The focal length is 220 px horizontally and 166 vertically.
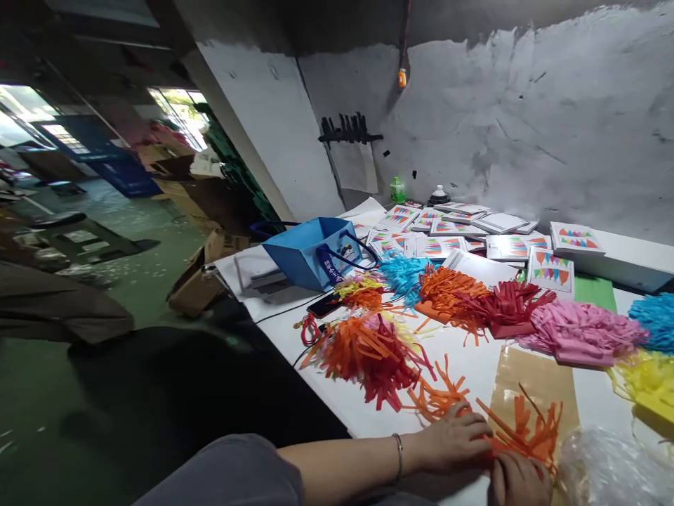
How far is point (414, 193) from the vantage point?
1.364 m

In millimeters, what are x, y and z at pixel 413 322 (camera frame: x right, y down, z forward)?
(217, 276, 629)

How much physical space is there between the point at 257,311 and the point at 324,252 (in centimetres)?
32.2

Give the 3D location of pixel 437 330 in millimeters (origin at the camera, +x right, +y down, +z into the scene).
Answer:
(275, 296, 585)

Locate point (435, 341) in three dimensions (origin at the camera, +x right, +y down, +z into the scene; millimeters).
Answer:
(258, 323, 563)

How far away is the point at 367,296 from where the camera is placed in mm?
720

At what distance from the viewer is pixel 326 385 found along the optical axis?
22.64 inches

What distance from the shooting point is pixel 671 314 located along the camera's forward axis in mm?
324

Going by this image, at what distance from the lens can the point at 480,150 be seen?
84.8 cm

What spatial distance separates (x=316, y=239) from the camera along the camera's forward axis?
2.991 feet

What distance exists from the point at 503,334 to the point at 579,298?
1.167 ft

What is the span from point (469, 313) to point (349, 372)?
368 mm

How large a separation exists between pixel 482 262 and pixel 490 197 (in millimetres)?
542

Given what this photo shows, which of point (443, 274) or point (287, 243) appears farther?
point (287, 243)

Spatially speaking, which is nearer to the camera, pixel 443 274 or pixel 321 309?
pixel 443 274

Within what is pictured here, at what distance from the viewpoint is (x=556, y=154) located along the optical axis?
59.7cm

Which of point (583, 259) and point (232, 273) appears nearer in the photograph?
point (583, 259)

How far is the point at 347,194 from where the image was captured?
2002 mm

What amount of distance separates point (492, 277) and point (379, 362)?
50.4 centimetres

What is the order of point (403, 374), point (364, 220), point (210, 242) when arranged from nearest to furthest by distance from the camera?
1. point (403, 374)
2. point (364, 220)
3. point (210, 242)

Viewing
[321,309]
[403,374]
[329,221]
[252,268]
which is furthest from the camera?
[252,268]

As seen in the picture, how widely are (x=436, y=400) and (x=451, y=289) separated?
0.377m

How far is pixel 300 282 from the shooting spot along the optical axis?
914 millimetres
